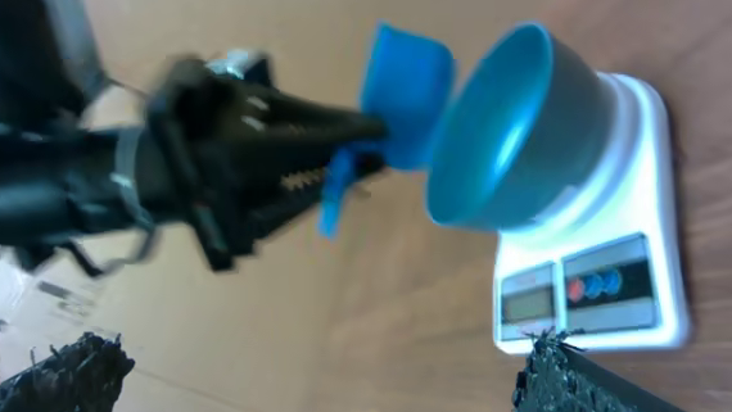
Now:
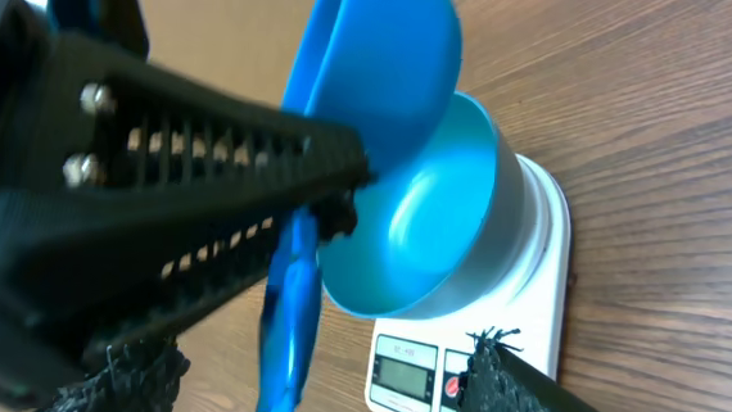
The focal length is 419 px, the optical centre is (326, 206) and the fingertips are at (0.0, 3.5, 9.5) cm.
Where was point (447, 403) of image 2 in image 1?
[576, 305]
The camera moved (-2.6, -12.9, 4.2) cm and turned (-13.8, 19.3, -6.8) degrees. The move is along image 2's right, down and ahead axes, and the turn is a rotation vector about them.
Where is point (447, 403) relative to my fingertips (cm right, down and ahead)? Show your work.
Same point in image 1: (576, 305)
Lens distortion: small
Without the rotation = (576, 305) rotated by (13.8, -19.3, 6.8) degrees = (401, 213)
Parallax in y = 213 - 403 = -190 px
Pixels from centre = 213 - 206 = 7 px
Depth = (focal length * move down - pixels from centre * move ahead) / parallax = (419 * (-12.9) - 7 * 4.2) / (-190) = (-5405.1 - 29.4) / (-190) = -5434.5 / (-190) = 28.6 cm
Right of the camera: about 8.4 cm
Down from the camera: about 13.6 cm
Offset = (right, down, depth) - fingertips = (8.4, 13.6, 28.6) - (0.0, 3.5, 9.5) = (8.4, 10.1, 19.1) cm
Is that point where the fingertips would close? no
